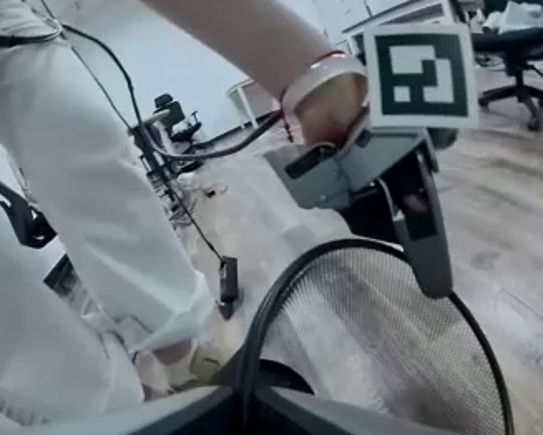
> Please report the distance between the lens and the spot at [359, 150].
0.157 m.
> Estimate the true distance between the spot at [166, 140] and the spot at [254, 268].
4.229 m.
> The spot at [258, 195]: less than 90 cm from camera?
No.
